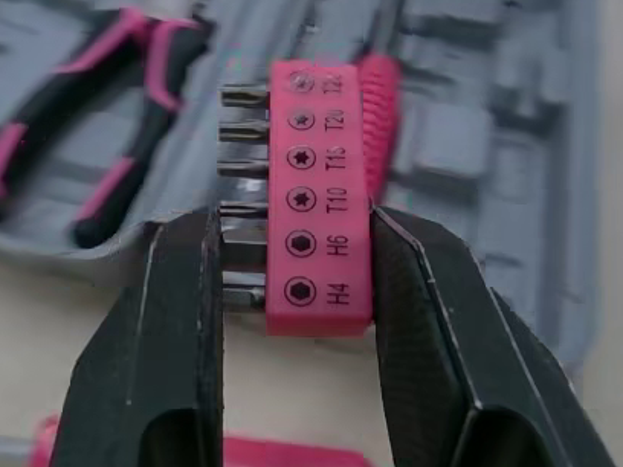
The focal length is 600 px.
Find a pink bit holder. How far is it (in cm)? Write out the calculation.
Pixel: (319, 202)
Opposite edges: (268, 197), (372, 200)
Size in pixels = √((372 − 268)² + (200 − 197)²) = 104 px
True size ≈ 1.6 cm
Distance = focal length × true size ÷ size in pixels = 600 × 1.6 ÷ 104 = 9.2 cm
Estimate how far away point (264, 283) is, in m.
0.091
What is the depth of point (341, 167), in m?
0.096
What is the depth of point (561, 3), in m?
0.241
